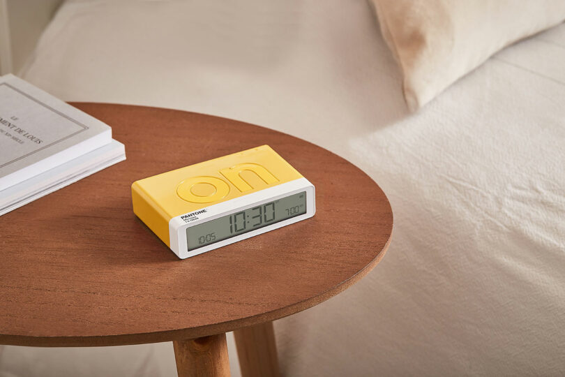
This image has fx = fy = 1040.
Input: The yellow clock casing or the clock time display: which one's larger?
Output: the yellow clock casing
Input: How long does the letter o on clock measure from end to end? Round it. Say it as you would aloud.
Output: three centimetres
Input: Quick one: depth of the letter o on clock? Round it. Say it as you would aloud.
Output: sixty-nine centimetres
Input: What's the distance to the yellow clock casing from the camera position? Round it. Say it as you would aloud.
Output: sixty-nine centimetres
